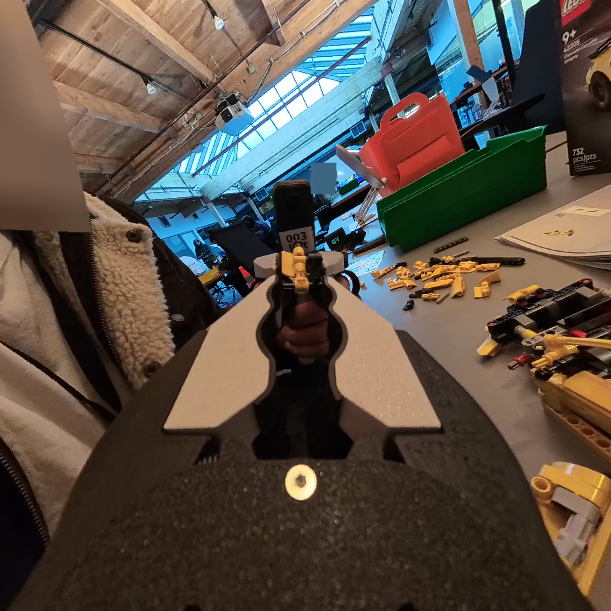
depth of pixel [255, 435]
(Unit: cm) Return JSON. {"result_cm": 7.5}
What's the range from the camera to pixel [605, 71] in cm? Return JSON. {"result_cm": 34.6}
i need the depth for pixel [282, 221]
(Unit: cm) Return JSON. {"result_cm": 29.2}
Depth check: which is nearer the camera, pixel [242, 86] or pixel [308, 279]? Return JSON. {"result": "pixel [308, 279]"}
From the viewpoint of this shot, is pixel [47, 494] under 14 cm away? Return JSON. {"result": false}
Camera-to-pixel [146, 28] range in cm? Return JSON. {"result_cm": 273.6}
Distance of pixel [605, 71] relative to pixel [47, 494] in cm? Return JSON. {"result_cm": 75.5}
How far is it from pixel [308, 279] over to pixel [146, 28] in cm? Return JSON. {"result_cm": 426.2}
